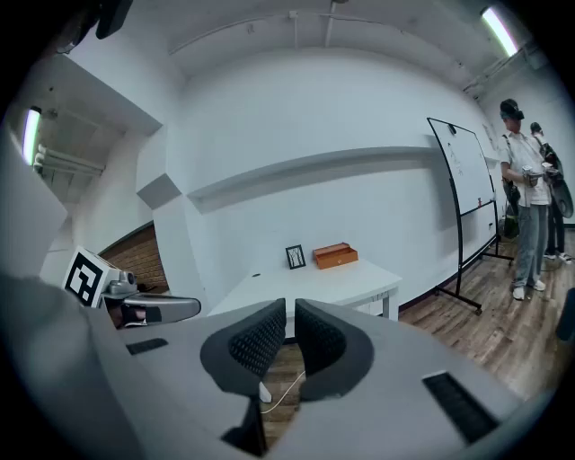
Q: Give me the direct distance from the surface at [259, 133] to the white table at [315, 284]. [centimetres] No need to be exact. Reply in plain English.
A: Roughly 113 centimetres.
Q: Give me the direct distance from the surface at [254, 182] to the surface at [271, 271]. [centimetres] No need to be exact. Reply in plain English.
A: Roughly 75 centimetres.
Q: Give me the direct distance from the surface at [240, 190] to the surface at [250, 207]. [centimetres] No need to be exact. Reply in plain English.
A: Roughly 18 centimetres.
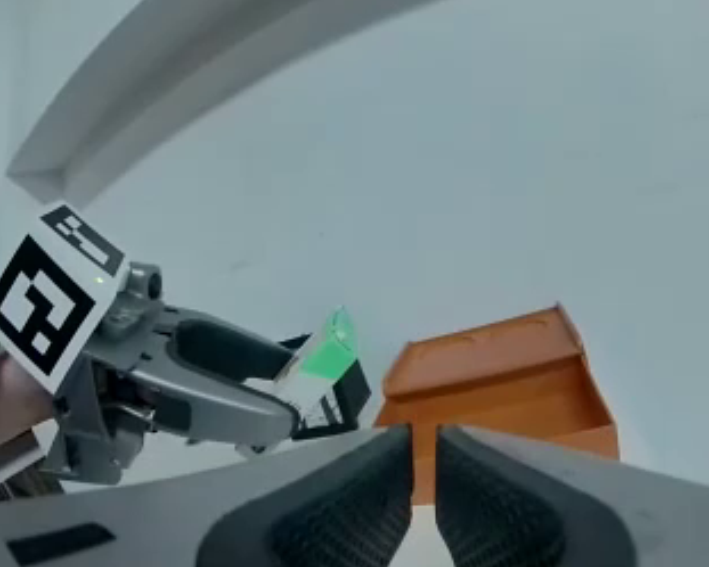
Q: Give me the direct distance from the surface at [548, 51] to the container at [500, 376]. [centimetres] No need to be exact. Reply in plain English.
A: Roughly 47 centimetres.
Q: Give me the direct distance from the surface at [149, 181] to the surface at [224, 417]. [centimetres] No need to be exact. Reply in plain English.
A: Roughly 72 centimetres.
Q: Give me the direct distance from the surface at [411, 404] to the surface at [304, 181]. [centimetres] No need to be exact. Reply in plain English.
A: Roughly 39 centimetres.
